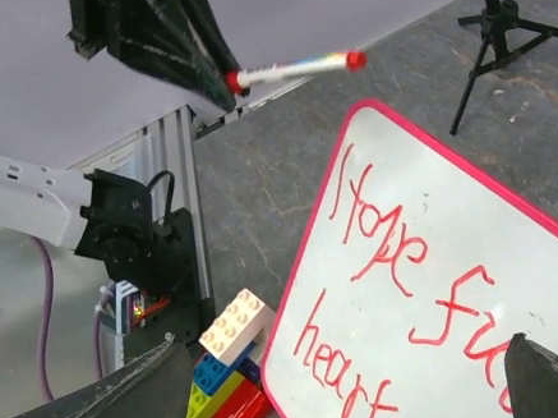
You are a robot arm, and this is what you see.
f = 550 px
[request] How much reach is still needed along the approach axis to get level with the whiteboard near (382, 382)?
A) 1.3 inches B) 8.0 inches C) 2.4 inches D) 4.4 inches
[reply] D)
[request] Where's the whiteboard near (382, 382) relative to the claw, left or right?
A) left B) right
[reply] B)
